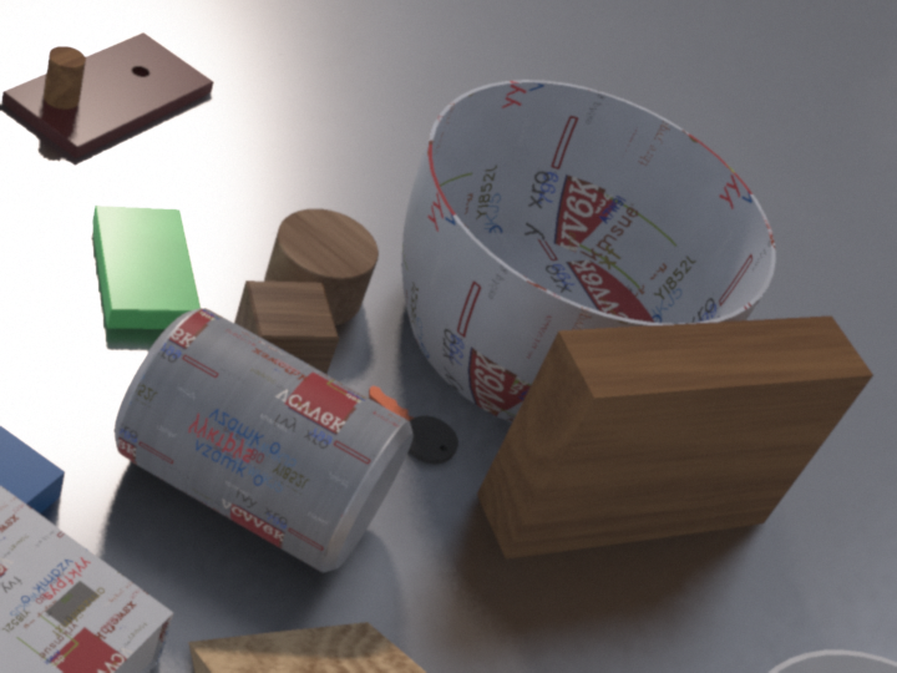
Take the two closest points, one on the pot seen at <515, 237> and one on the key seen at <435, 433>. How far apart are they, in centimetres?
~2.2 cm
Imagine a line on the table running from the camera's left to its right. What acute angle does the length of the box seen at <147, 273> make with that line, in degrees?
~74 degrees
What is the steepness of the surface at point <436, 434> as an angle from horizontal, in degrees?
~0 degrees
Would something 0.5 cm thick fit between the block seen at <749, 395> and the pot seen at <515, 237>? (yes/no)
Yes
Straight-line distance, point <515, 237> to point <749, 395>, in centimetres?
~23.3 cm
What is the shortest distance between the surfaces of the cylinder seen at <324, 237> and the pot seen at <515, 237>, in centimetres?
~1.2 cm
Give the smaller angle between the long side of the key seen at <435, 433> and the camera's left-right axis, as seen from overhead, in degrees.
~31 degrees
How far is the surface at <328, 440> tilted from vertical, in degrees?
~68 degrees
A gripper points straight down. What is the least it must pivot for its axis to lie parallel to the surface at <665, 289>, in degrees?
~19 degrees
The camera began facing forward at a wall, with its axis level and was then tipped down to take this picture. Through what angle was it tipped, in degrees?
~42 degrees
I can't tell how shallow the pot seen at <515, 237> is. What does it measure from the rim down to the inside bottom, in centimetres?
~9.5 cm
